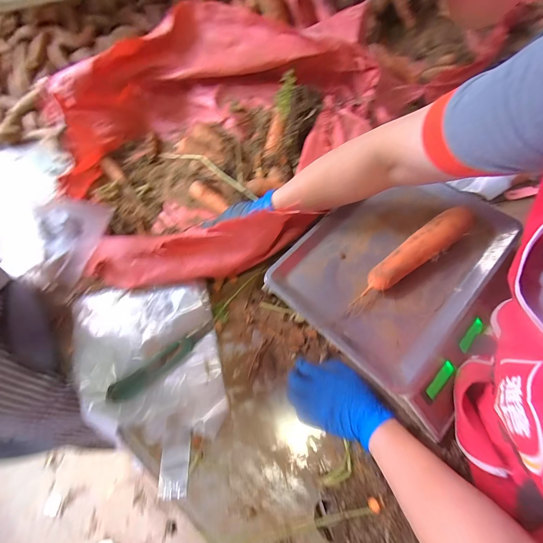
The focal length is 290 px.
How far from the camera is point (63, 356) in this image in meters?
0.503

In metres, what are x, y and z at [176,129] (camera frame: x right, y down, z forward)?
(-0.243, -0.362, 0.730)

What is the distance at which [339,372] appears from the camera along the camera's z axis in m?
0.435

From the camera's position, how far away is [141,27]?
0.755 metres

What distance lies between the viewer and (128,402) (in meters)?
0.453

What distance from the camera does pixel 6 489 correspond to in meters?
1.127

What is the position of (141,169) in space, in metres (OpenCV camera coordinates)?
(-0.309, -0.241, 0.680)

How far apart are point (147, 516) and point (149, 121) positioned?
52.55 inches

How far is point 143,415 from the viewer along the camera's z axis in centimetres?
44.4

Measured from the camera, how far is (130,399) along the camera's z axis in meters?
0.456

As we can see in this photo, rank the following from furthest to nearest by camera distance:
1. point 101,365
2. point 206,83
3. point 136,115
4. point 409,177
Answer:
1. point 136,115
2. point 206,83
3. point 101,365
4. point 409,177

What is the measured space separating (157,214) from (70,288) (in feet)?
0.725

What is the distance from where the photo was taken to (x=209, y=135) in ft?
2.224

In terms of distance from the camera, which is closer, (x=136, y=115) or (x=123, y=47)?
(x=123, y=47)

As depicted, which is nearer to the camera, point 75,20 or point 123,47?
point 123,47

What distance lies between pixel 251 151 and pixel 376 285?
43.7 centimetres

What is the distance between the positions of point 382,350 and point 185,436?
0.313 metres

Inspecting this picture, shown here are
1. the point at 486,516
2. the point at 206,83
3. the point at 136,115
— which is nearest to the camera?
the point at 486,516

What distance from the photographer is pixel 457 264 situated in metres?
0.434

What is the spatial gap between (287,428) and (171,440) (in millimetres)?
174

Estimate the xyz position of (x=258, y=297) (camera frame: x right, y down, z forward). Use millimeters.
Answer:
(-23, 48, 526)

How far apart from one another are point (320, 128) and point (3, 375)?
0.663 metres

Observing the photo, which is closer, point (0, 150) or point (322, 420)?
point (322, 420)
